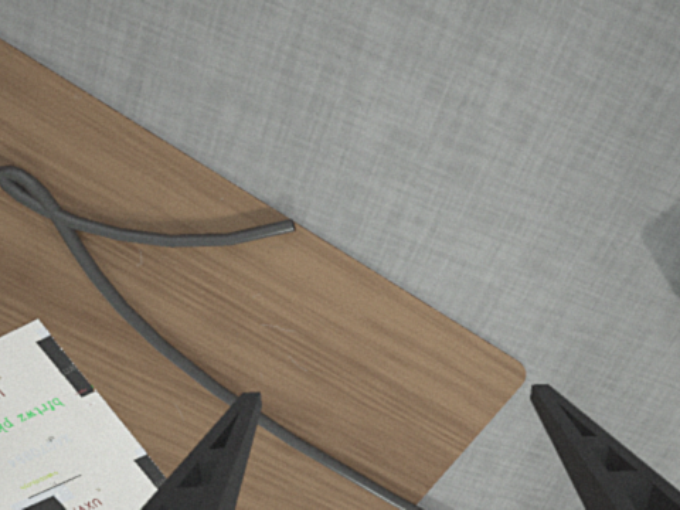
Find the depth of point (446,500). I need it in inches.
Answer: ~9.3 inches
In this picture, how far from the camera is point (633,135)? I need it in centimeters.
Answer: ~17.5 centimeters
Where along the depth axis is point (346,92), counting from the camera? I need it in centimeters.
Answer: ~17.5 centimeters
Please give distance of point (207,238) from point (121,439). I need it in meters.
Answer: ~0.114 meters
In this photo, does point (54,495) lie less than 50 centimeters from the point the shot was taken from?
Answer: Yes
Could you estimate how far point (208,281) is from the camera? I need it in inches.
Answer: ~7.8 inches
